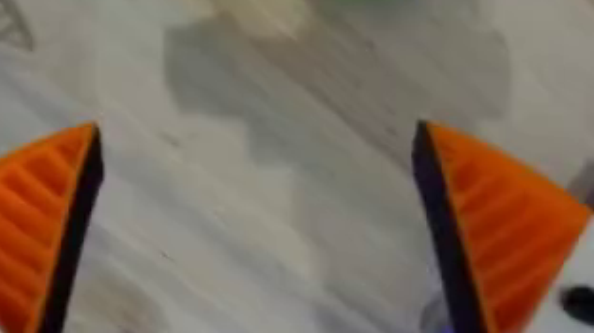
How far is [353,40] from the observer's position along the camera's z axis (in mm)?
386

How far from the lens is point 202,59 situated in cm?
38.9

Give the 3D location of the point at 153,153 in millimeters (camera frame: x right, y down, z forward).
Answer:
(-85, -8, 409)

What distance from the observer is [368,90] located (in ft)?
1.304

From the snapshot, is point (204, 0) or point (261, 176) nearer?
point (204, 0)

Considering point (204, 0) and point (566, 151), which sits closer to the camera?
point (204, 0)

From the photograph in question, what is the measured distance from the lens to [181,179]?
1.365ft

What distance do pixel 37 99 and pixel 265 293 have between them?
18.4 cm

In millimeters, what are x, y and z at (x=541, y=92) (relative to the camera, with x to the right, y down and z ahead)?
(137, -42, 400)

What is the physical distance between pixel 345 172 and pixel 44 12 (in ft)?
0.640

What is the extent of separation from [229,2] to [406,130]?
0.410 ft

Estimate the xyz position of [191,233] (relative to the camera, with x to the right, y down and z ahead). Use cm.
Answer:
(-6.5, 4.1, 42.9)

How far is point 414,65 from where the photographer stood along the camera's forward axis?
15.47 inches

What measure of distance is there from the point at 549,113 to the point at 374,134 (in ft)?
0.325

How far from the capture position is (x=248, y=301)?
44.8 cm

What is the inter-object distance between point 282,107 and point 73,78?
0.122m

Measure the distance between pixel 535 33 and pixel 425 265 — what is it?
153 mm

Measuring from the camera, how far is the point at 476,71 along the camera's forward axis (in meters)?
0.395

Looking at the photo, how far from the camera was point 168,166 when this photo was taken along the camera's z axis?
0.412 m

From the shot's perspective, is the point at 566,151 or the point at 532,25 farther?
the point at 566,151

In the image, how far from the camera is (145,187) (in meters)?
0.417
